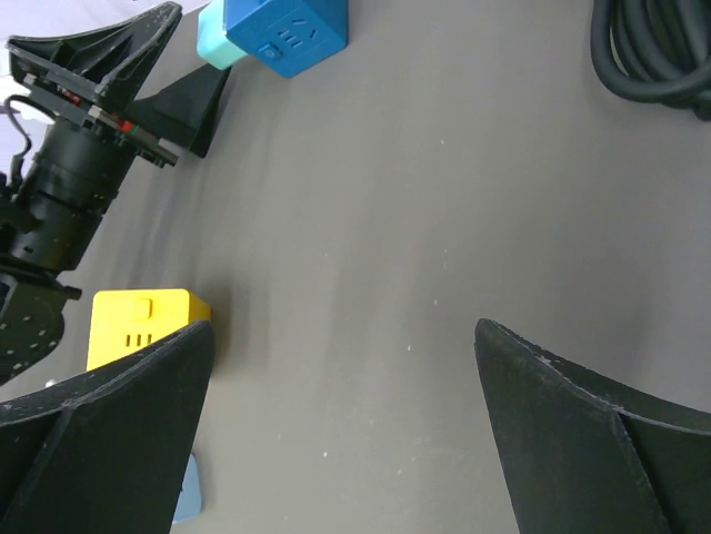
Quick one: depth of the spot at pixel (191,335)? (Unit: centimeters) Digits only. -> 12.7
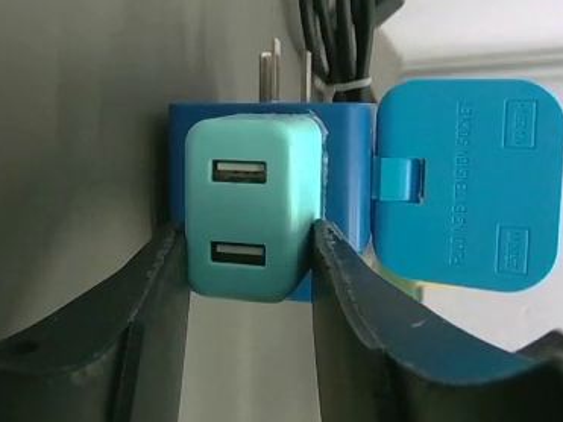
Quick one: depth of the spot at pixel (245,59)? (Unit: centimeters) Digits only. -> 25.4
